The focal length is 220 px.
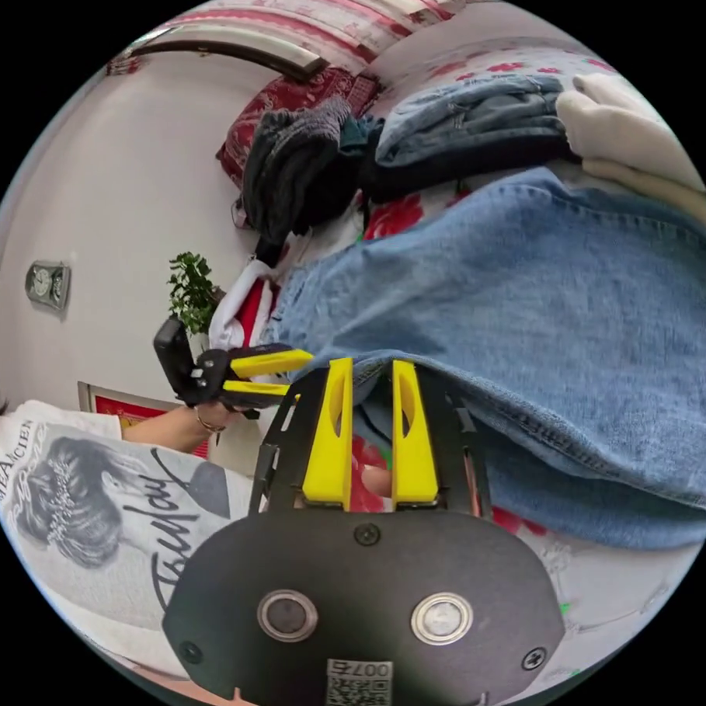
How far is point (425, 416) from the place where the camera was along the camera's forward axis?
8.0 centimetres

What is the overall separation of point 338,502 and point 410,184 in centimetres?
46.1

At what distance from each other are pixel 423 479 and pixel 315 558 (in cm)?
3.9

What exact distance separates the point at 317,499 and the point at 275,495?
1.3cm

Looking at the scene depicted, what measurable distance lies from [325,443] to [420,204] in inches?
15.63

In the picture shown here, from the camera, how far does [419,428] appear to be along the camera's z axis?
7.6cm

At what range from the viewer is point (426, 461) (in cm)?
6.4

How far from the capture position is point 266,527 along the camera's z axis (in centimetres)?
4.3

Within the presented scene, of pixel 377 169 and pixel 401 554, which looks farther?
pixel 377 169

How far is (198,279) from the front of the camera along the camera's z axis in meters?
0.87

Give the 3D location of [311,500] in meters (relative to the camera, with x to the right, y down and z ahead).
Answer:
(-0.013, 0.045, 0.057)

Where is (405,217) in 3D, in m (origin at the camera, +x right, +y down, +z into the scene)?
(0.091, -0.239, 0.339)

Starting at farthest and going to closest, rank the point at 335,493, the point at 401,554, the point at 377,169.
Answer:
the point at 377,169 → the point at 335,493 → the point at 401,554

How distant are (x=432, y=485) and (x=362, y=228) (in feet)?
1.60

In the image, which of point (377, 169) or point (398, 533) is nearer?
point (398, 533)

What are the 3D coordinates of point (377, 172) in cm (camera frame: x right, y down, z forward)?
(4.4, -34.7, 34.0)

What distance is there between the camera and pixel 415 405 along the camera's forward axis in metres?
0.09

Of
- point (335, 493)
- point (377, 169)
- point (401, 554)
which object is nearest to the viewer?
point (401, 554)

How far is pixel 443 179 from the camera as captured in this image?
28.5cm

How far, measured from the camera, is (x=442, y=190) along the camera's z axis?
0.29 metres

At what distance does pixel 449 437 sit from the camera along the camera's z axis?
71mm

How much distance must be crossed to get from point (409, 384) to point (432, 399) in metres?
0.01

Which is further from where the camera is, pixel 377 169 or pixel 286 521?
pixel 377 169
